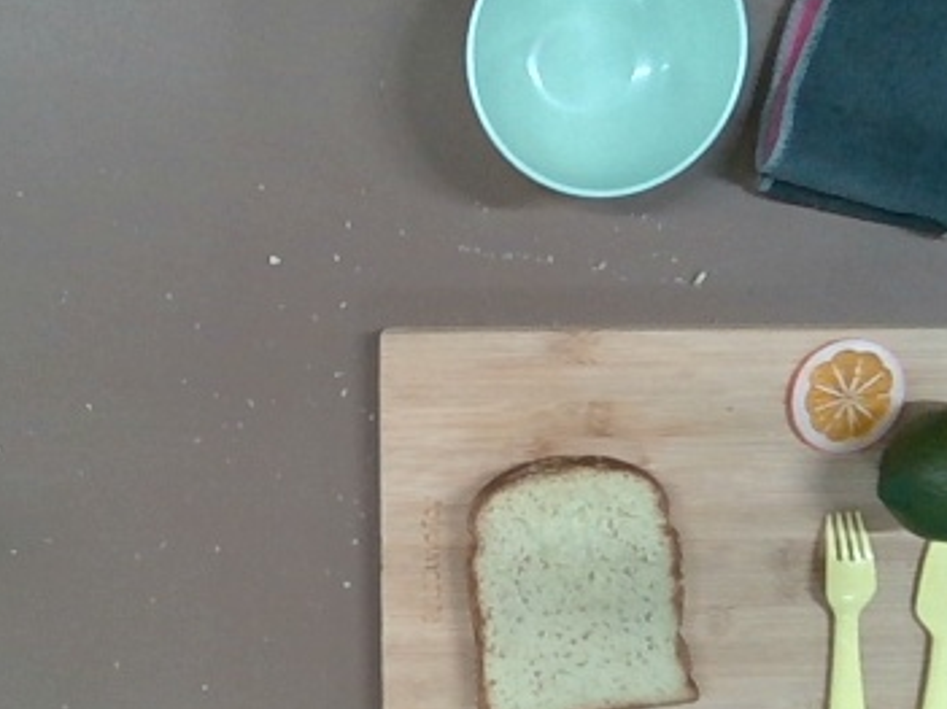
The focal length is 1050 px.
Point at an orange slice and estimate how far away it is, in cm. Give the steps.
Location: (848, 386)
Edge pixels: (791, 396), (902, 396)
Size in pixels = 902 − 791 = 111 px
Physical size ≈ 5.5 cm
Depth = focal length × physical size ÷ size in pixels = 1050 × 5.5 ÷ 111 = 52.0 cm
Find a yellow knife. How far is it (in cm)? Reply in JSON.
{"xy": [945, 556], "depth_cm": 54.2}
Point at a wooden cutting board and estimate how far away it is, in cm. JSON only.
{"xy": [686, 405], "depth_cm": 52.4}
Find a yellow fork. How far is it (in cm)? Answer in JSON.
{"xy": [848, 583], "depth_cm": 53.8}
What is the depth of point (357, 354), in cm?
52.9
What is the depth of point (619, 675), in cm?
54.2
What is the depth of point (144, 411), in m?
0.537
